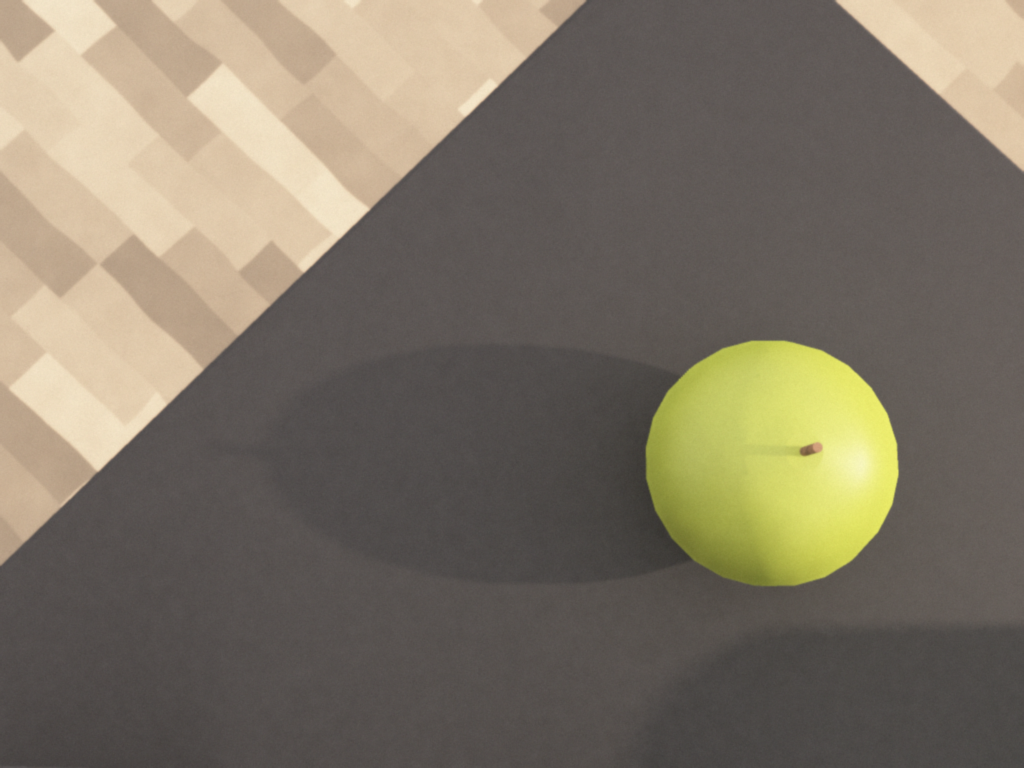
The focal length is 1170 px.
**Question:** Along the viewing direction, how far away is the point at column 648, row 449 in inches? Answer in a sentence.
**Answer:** It's roughly 12.4 in from the lens.

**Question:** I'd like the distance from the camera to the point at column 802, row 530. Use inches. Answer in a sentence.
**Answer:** I'd estimate 11.4 in.

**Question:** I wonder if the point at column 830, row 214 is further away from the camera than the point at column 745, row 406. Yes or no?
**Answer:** yes

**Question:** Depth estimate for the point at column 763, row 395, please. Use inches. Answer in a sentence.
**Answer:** The depth is 11.5 in.

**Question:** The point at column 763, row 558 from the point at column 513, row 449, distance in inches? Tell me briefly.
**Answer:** Just about 3.3 in.

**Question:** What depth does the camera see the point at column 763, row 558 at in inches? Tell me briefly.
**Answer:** Approximately 11.6 in.

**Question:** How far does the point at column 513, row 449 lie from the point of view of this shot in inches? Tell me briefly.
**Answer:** Somewhere near 13.5 in.

